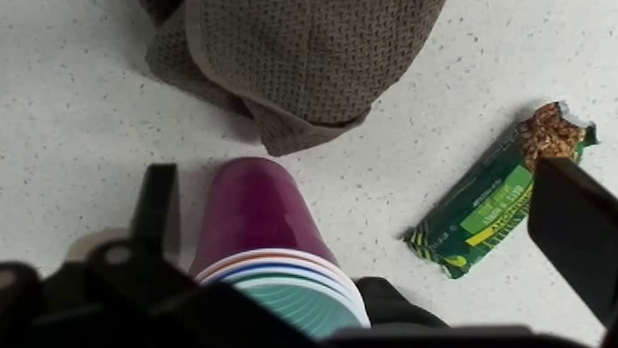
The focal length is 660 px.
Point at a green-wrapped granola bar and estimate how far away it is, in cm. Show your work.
Pixel: (486, 201)
Edges: (429, 261), (572, 116)
Apparent size = √((572 - 429)² + (261 - 116)²) = 204 px
Real size ≈ 12.4 cm
Depth = focal length × real size / apparent size = 660 × 12.4 / 204 = 40.1 cm
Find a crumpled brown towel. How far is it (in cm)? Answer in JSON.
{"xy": [316, 3], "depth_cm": 31.1}
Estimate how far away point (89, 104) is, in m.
0.393
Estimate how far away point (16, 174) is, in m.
0.411
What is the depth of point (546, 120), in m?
0.393
